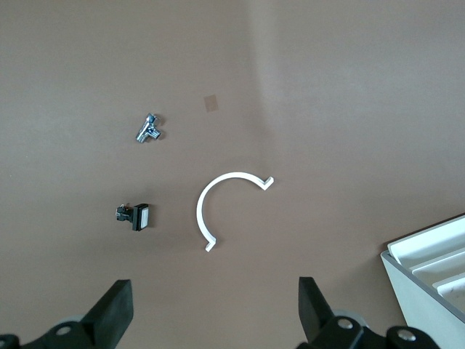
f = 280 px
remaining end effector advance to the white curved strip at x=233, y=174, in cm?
That'd be 40.7 centimetres.
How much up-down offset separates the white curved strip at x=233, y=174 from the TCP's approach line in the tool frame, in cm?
Approximately 3.2 centimetres up.
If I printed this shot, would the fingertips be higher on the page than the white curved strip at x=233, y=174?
No.
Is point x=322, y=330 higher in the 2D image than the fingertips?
No.
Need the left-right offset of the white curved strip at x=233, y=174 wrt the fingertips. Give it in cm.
Something like 0.7 centimetres right.
